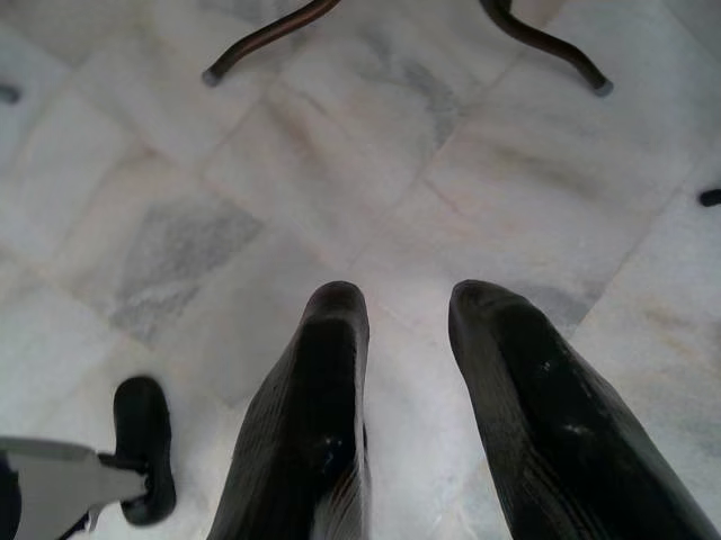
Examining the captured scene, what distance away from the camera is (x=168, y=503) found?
58.2 centimetres

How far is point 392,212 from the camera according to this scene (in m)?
0.69

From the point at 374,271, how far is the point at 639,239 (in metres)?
0.41

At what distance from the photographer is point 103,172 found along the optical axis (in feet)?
2.29

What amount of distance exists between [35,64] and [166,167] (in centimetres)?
36.8

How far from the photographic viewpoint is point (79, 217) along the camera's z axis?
26.85 inches

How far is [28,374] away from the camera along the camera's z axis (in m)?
0.64

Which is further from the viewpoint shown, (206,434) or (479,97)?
(479,97)

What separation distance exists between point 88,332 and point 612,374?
763 mm

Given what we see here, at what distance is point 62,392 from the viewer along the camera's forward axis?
24.97 inches

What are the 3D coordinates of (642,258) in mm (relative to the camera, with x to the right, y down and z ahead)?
(431, -10, 691)

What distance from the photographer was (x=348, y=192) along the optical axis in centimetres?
69.7

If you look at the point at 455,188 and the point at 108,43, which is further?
the point at 108,43

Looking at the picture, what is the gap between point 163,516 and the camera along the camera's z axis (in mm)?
584

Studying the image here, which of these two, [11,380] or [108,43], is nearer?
[11,380]

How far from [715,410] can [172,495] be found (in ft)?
2.53

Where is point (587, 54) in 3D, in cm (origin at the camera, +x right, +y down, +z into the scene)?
(39.8, -37.2, 79.5)

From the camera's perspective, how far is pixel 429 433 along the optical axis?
632 mm

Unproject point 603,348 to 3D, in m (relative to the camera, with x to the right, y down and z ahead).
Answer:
(0.356, 0.123, 0.664)

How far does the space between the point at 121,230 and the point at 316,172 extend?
30.7cm

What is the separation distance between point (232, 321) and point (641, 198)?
0.66 metres
